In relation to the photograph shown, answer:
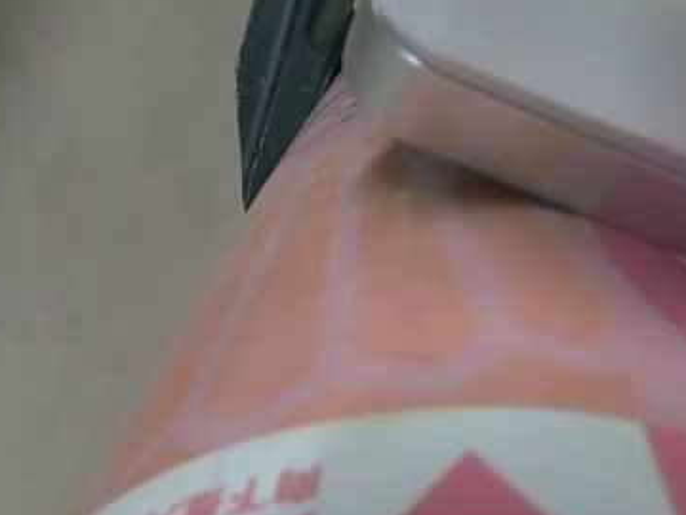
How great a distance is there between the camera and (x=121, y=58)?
17.3 centimetres

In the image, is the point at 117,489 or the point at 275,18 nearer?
the point at 117,489

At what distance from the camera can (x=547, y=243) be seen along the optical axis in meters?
0.059

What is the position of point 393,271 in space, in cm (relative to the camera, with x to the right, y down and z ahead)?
(0.4, 0.1, 6.1)

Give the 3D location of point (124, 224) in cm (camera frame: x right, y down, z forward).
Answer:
(-4.7, -0.8, 17.1)

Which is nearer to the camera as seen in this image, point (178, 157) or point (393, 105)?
point (393, 105)

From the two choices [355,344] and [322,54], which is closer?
[355,344]

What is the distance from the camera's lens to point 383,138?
7.7 cm

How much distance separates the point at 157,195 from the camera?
173mm

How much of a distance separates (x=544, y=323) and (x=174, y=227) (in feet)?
0.435

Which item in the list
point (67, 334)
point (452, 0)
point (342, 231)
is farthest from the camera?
point (67, 334)

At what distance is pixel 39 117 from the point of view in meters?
0.168

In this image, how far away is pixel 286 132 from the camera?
12.0 cm

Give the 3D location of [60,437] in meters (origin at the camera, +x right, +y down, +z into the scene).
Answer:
(-0.059, 0.038, 0.166)

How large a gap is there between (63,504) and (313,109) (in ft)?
0.344

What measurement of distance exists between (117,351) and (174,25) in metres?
0.074

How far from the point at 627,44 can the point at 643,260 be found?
0.092 feet

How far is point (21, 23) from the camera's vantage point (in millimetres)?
169

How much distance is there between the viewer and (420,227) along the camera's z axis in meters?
0.064

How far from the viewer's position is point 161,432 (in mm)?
63

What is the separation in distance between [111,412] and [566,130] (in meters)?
0.140

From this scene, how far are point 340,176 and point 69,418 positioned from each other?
114mm

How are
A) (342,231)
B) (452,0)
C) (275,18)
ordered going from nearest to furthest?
(452,0) < (342,231) < (275,18)
